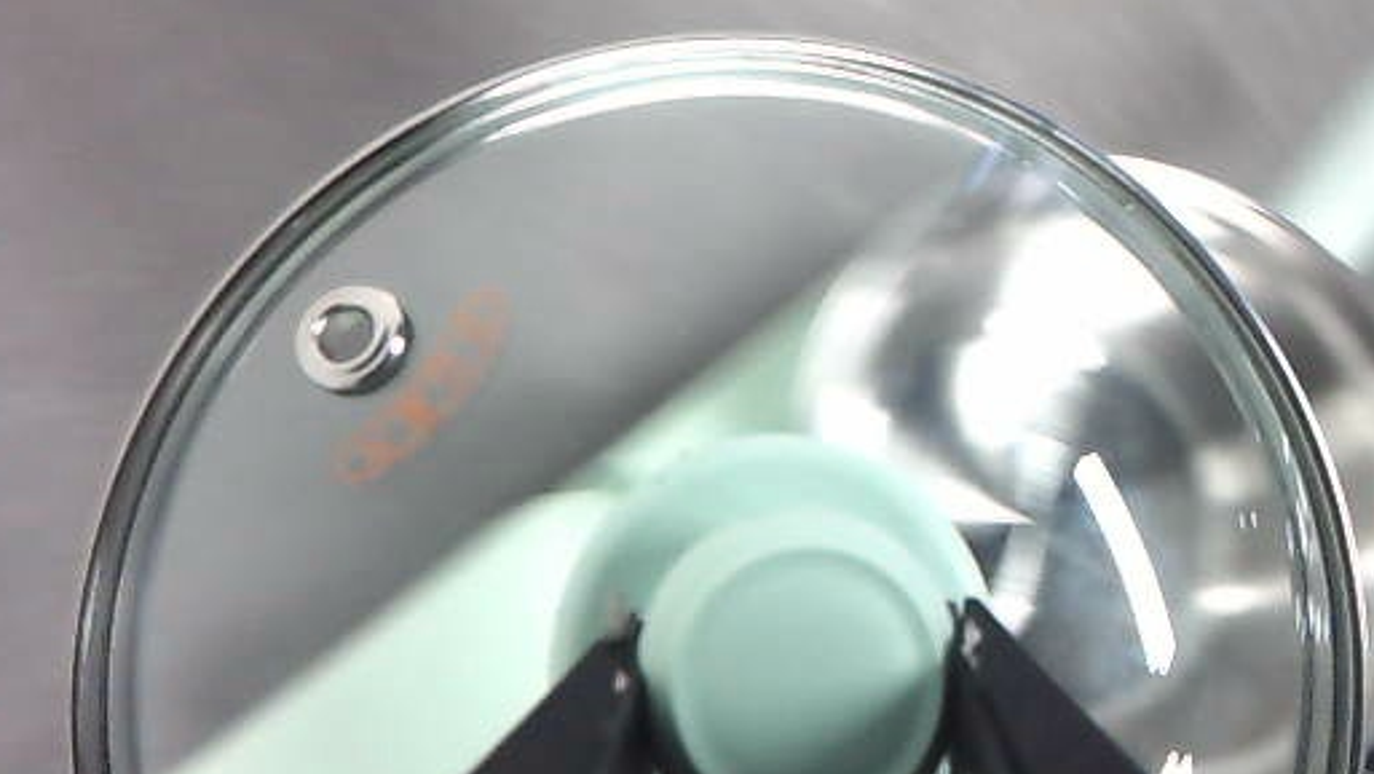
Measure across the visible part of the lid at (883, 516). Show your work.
Real size ≈ 15.2 cm
Edge pixels: (103, 516), (1343, 516)
Size in the image = 1343 - 103 = 1240 px
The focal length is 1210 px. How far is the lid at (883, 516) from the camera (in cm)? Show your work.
Depth = focal length * real size / size in the image = 1210 * 15.2 / 1240 = 14.8 cm
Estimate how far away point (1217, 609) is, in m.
0.160
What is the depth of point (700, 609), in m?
0.107
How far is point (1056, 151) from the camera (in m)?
0.163
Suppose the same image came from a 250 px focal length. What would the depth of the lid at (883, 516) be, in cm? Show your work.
Depth = focal length * real size / size in the image = 250 * 15.2 / 1240 = 3.1 cm
